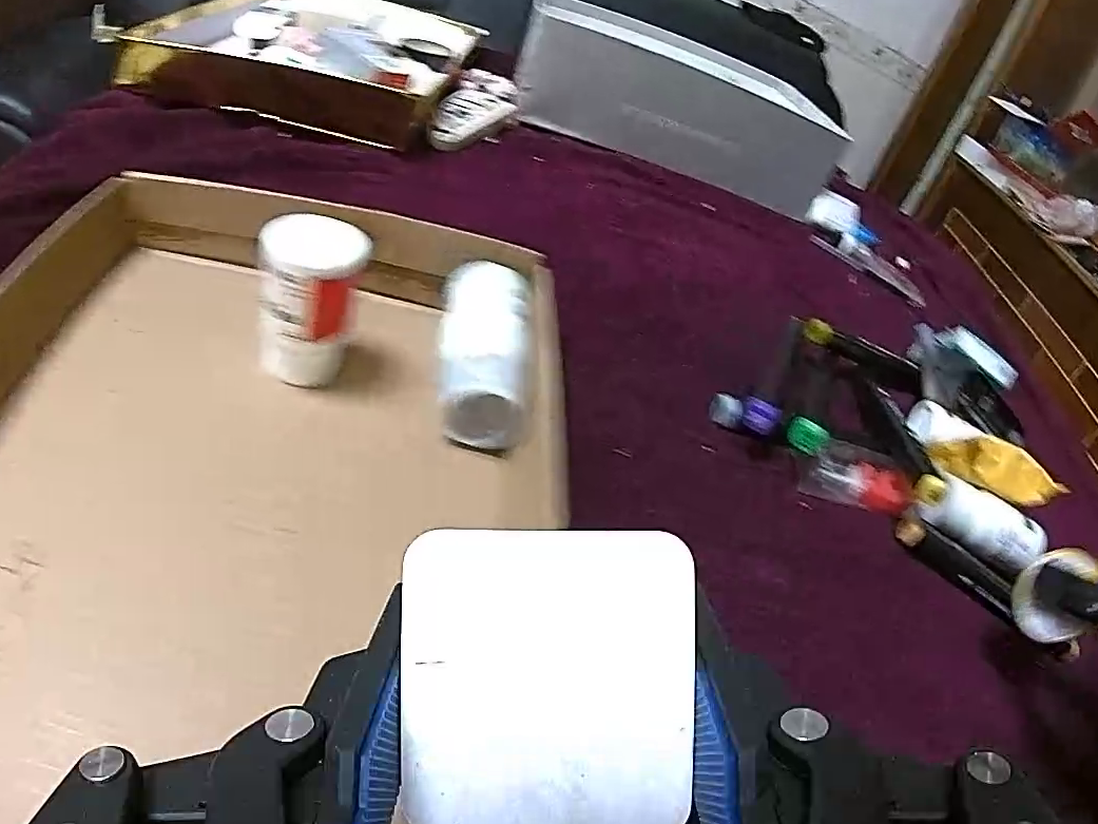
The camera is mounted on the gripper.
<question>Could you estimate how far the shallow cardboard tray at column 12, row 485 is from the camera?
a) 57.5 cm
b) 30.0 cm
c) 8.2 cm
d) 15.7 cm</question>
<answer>d)</answer>
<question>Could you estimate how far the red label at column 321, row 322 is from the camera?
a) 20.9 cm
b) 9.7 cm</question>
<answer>a)</answer>
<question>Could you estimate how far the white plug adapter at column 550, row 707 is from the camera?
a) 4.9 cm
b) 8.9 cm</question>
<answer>b)</answer>
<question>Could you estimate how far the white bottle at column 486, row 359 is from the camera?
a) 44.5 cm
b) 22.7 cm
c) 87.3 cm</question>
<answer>b)</answer>
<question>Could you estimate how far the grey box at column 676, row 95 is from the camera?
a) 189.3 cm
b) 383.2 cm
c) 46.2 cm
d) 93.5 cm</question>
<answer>c)</answer>
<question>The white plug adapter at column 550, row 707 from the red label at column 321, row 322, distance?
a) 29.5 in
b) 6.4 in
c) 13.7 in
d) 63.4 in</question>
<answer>b)</answer>
